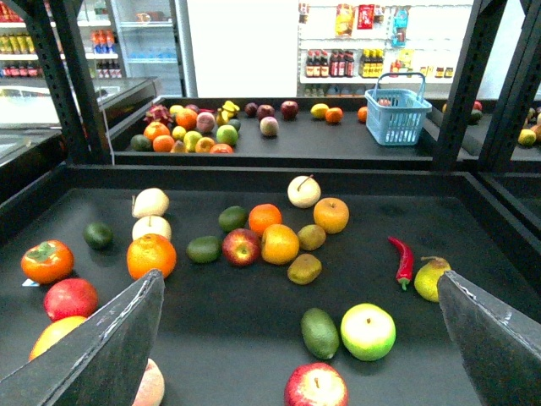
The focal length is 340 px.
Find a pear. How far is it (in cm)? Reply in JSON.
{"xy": [150, 202], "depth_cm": 85.0}
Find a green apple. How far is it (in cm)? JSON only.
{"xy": [367, 327], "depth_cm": 51.2}
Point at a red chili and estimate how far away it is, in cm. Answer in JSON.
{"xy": [404, 274], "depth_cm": 66.4}
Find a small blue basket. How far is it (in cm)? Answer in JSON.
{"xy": [395, 124], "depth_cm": 135.4}
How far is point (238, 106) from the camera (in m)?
1.921
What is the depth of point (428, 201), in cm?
95.6
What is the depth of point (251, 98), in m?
1.956
